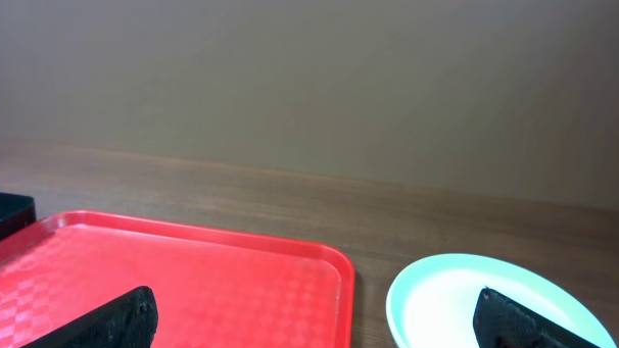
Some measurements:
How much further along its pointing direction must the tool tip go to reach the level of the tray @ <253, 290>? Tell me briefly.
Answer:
That'd be 20.1cm.
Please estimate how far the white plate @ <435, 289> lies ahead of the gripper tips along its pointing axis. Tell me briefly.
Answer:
20.8cm forward.
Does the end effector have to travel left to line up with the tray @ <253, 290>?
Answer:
yes
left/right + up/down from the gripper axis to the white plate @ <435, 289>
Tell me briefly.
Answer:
It's 12.9cm right and 18.4cm down.
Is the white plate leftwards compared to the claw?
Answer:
no
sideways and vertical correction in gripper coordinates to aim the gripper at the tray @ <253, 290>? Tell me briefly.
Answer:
The gripper should go 6.7cm left and 18.0cm down.
